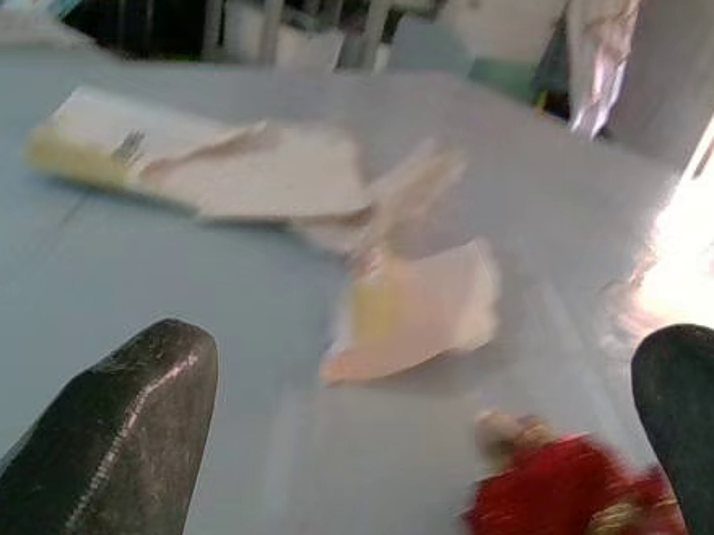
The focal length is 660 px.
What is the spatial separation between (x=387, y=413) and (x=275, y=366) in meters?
0.038

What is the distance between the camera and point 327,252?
28.3 centimetres

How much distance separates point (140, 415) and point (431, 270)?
0.199 metres

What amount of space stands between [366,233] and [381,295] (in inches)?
2.48

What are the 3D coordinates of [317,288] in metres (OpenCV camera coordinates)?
(-0.015, 0.008, 0.256)

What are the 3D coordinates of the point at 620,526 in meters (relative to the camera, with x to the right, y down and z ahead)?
(0.056, 0.055, 0.136)

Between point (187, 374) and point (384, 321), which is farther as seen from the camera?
point (384, 321)

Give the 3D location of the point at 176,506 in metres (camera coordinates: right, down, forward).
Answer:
(-0.023, 0.030, 0.082)

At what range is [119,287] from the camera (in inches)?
8.82

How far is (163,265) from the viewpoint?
0.242m

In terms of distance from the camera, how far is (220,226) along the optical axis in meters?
0.278

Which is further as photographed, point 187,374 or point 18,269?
point 18,269

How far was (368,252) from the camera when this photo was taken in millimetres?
266

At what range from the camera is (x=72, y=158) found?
0.267 metres

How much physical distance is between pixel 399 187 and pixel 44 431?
246mm

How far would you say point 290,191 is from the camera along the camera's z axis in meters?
0.311

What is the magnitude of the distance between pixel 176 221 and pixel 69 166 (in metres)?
0.046

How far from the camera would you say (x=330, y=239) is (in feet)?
0.914

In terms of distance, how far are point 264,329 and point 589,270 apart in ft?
0.723

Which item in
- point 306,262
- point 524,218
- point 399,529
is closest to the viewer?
point 399,529

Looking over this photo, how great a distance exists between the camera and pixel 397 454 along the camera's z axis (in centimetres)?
19.0

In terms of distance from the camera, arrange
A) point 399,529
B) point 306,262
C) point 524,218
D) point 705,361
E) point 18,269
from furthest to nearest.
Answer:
1. point 524,218
2. point 306,262
3. point 18,269
4. point 399,529
5. point 705,361
